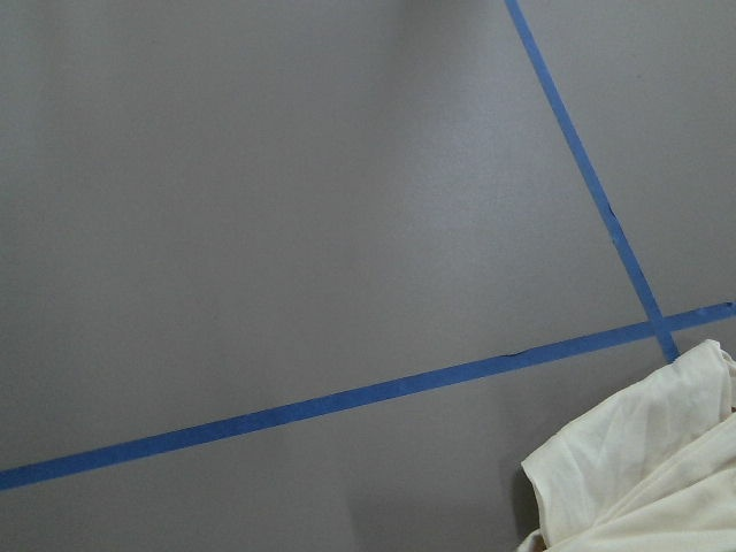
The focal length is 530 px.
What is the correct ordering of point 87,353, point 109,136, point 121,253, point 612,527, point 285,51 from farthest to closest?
1. point 285,51
2. point 109,136
3. point 121,253
4. point 87,353
5. point 612,527

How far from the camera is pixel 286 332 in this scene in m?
0.319

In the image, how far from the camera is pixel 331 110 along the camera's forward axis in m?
0.379

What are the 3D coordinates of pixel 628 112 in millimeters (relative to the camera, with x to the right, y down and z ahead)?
(191, -123, 393)

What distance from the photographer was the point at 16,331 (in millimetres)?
309

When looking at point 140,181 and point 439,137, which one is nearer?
point 140,181

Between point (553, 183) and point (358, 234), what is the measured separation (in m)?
0.140

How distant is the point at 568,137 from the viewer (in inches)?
15.04

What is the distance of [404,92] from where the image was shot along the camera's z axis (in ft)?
1.275

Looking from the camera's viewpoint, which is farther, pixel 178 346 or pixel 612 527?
pixel 178 346

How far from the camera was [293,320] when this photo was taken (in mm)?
322

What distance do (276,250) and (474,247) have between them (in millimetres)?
127

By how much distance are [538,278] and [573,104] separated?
145mm

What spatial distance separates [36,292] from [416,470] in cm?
24.7

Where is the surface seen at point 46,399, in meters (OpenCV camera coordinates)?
(-0.179, 0.067, 0.297)

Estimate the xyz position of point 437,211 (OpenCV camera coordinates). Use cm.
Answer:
(4.6, -4.5, 35.5)

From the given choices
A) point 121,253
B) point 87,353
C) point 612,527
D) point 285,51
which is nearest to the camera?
point 612,527

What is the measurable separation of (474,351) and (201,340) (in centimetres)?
16.2

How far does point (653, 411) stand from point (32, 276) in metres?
0.370

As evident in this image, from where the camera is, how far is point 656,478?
0.285 metres

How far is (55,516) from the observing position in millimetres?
277

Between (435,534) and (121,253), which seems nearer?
(435,534)

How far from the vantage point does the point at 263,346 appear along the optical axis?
31.5 cm
